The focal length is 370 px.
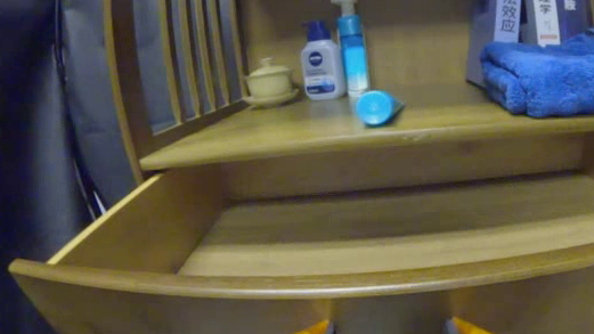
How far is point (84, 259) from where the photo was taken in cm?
23.8

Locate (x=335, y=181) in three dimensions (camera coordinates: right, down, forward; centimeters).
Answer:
(4.8, 2.1, 46.5)

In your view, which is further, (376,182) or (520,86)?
(376,182)

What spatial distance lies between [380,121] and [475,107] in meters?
0.117

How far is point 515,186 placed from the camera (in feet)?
1.290

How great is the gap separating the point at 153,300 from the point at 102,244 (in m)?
0.136

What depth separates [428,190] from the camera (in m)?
0.430

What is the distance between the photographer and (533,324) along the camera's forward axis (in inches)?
4.85

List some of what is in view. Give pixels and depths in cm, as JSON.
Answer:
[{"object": "blue pump bottle", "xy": [352, 45], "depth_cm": 54.1}, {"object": "folded blue towel", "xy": [574, 78], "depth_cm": 24.1}, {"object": "wooden drawer", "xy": [408, 292], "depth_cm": 12.7}, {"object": "blue tube", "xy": [376, 107], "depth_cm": 31.1}, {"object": "countertop", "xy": [294, 138], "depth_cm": 32.8}, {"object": "small ceramic pot", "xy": [270, 81], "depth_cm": 55.9}]

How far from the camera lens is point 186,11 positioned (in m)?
0.445

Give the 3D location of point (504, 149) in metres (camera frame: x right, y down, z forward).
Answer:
(0.246, -0.026, 0.398)

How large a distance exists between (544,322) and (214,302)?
143 mm

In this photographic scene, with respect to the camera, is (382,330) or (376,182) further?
(376,182)

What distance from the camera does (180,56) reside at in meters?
0.471

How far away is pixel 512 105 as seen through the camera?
282 millimetres

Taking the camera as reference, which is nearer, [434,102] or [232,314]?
[232,314]

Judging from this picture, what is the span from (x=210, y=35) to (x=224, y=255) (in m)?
0.373

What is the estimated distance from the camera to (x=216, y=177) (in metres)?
0.486
